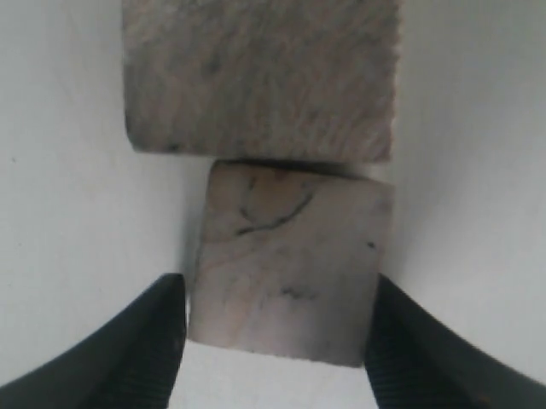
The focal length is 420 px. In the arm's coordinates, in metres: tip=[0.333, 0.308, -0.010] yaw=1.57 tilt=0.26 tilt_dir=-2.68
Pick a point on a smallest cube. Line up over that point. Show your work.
Smallest cube: at (290, 255)
Where the gripper would land: (269, 299)
Error right in the picture ≈ 0.007 m
Error up in the picture ≈ 0.023 m
Picture right, in the arm's axes = (cos(yaw), sin(yaw)) = (cos(1.57), sin(1.57)) = (0.001, 1.000)
Picture up, in the arm's axes = (-sin(yaw), cos(yaw)) = (-1.000, 0.001)
Move = error right × picture right + error up × picture up = 0.007 × (0.001, 1.000) + 0.023 × (-1.000, 0.001) = (-0.023, 0.007) m
Target = tip + move = (0.333, 0.308) + (-0.023, 0.007) = (0.310, 0.315) m
Distance to move = √((-0.023)² + 0.007²) = 0.024 m
Lined up already (within 0.02 m)? 0.024 ≥ 0.02, so no
